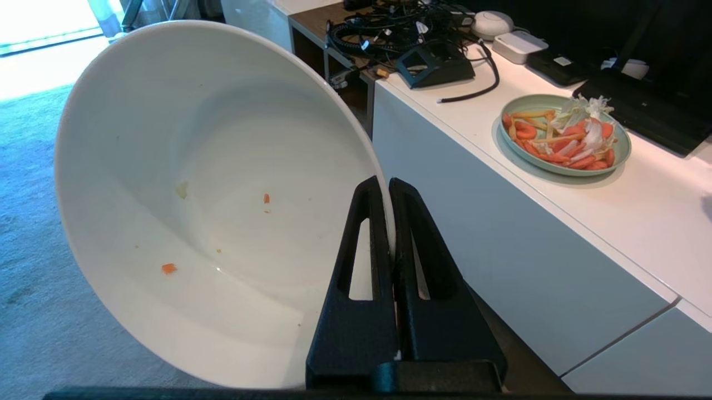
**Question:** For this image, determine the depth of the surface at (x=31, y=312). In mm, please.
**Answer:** 802

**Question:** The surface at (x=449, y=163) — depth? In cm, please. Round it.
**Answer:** 62

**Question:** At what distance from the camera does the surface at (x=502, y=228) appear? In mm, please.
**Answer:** 584

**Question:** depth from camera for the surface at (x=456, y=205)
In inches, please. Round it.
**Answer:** 26

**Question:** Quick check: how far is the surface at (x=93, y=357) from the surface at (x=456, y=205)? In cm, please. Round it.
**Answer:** 80

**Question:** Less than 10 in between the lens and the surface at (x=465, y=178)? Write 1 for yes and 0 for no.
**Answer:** 0

